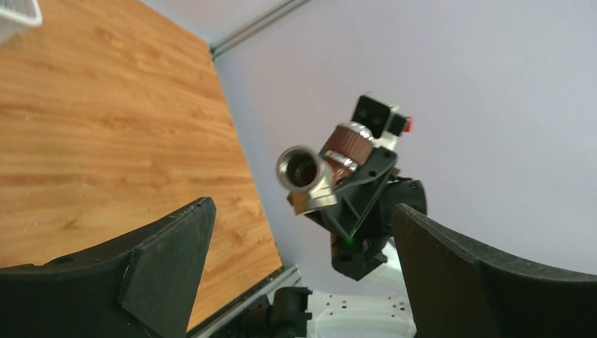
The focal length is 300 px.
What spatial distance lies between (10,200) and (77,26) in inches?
13.12

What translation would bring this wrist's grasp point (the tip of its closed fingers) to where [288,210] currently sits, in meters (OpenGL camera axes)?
(-0.044, -0.096, -0.764)

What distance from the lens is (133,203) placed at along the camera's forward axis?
0.485m

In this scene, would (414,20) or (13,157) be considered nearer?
(13,157)

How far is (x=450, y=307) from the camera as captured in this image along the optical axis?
3.55 inches

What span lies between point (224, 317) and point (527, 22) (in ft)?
3.035

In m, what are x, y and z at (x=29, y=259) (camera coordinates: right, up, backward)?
(-0.309, -0.098, -0.337)

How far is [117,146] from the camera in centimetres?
49.7

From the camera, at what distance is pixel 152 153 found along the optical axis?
1.845 feet

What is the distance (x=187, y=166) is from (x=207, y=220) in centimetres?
53.6

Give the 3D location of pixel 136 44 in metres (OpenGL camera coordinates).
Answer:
(-0.351, 0.269, -0.632)

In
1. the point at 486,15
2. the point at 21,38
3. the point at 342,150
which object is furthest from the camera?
the point at 486,15

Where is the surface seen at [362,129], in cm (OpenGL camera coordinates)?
(5.0, 3.6, -26.2)

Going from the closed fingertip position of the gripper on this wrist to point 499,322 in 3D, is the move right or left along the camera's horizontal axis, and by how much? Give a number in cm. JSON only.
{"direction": "right", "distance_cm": 4.5}

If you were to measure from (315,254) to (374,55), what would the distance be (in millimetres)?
584

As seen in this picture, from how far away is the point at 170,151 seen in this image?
60.9 cm

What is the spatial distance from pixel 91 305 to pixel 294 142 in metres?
0.850

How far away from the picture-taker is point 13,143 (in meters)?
0.364

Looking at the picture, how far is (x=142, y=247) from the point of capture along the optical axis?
0.087 meters

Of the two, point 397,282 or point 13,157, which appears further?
point 397,282

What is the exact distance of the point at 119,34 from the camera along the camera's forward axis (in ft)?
1.954

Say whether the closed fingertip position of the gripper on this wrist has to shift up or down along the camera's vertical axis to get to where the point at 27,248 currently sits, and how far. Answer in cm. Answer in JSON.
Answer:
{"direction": "down", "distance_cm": 6.8}

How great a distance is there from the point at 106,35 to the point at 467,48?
0.799 meters

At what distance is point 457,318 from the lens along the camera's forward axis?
0.085m

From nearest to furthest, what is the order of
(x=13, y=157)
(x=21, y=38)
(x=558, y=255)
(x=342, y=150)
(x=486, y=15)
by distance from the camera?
(x=342, y=150), (x=13, y=157), (x=21, y=38), (x=558, y=255), (x=486, y=15)

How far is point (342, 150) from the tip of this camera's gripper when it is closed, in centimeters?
12.2
